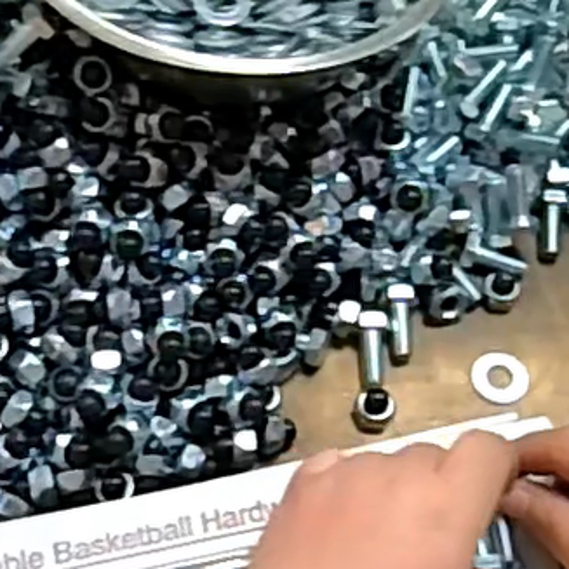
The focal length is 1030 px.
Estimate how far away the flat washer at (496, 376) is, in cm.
44.8
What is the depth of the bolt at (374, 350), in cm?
45.0
